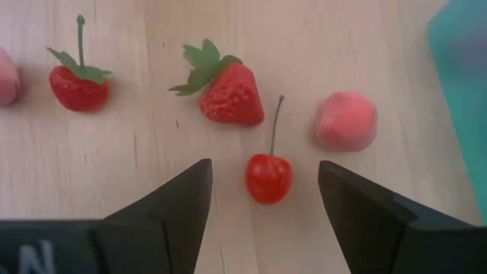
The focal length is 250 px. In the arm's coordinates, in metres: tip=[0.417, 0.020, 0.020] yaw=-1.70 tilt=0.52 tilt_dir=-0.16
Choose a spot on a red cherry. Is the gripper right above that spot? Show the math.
Red cherry: pixel (269, 170)
Where the gripper would land: (265, 178)
Offset right in the picture ≈ 0.002 m
Offset up in the picture ≈ 0.004 m
Picture right, in the arm's axes = (cos(yaw), sin(yaw)) = (cos(-1.70), sin(-1.70)) = (-0.129, -0.992)
Picture up, in the arm's axes = (-sin(yaw), cos(yaw)) = (0.992, -0.129)
Move = offset right × picture right + offset up × picture up = 0.002 × (-0.129, -0.992) + 0.004 × (0.992, -0.129) = (0.004, -0.003) m
Target = tip + move = (0.417, 0.020) + (0.004, -0.003) = (0.421, 0.017) m
Distance to move = √(0.004² + (-0.003)²) = 0.005 m
Lined up (within 0.02 m)? 0.005 < 0.02, so yes
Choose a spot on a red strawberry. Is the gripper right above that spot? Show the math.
Red strawberry: pixel (230, 105)
Where the gripper would land: (265, 178)
Offset right in the picture ≈ -0.017 m
Offset up in the picture ≈ 0.034 m
Picture right, in the arm's axes = (cos(yaw), sin(yaw)) = (cos(-1.70), sin(-1.70)) = (-0.129, -0.992)
Picture up, in the arm's axes = (-sin(yaw), cos(yaw)) = (0.992, -0.129)
Move = offset right × picture right + offset up × picture up = -0.017 × (-0.129, -0.992) + 0.034 × (0.992, -0.129) = (0.036, 0.012) m
Target = tip + move = (0.417, 0.020) + (0.036, 0.012) = (0.453, 0.032) m
Distance to move = √(0.036² + 0.012²) = 0.038 m
Lined up (within 0.02 m)? 0.038 ≥ 0.02, so no
